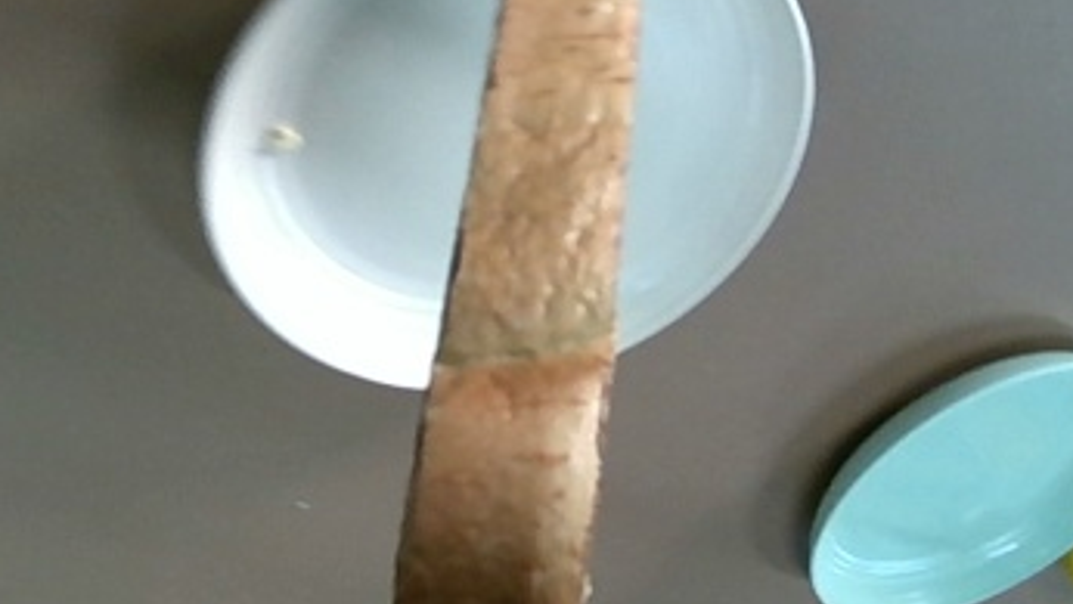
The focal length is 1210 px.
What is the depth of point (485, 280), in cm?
12.5
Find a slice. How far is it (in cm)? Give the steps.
Location: (538, 258)
Edge pixels: (459, 233), (622, 252)
Apparent size = √((622 - 459)² + (252 - 233)²) = 164 px
Real size ≈ 1.7 cm
Distance from the camera = focal length · real size / apparent size = 1210 · 1.7 / 164 = 12.5 cm
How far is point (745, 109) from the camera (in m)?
0.417
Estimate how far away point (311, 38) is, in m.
0.348
